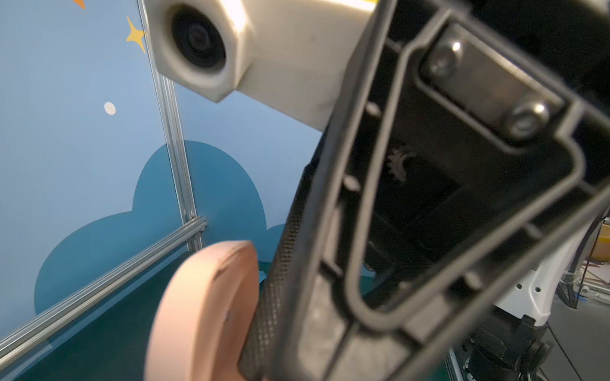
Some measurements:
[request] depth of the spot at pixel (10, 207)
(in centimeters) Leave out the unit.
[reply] 40.1
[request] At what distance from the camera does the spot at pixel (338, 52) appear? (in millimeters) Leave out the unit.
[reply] 92
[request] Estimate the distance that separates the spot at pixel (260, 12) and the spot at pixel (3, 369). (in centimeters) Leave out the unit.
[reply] 58.6
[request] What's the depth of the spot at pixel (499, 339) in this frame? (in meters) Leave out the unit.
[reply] 0.342
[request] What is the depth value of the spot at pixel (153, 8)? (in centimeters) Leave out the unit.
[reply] 9.1
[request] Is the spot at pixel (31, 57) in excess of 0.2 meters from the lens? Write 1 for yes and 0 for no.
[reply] 1
